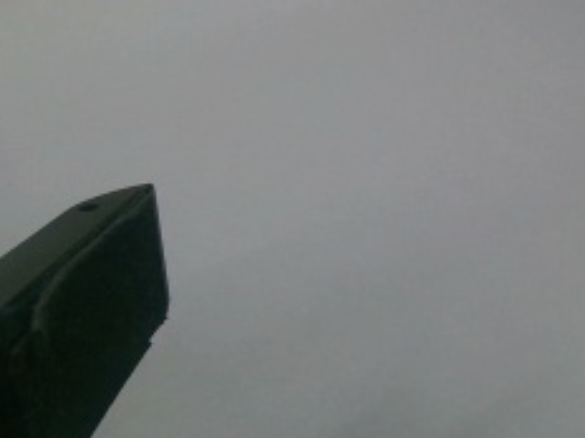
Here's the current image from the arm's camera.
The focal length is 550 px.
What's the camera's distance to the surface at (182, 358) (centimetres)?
15.5 cm

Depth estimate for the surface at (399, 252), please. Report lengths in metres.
0.179 m

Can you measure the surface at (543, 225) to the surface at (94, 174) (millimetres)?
167 mm

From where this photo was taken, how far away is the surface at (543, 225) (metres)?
0.184 m

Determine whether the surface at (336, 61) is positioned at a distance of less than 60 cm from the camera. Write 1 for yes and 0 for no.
1

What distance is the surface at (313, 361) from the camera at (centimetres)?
15.1 cm

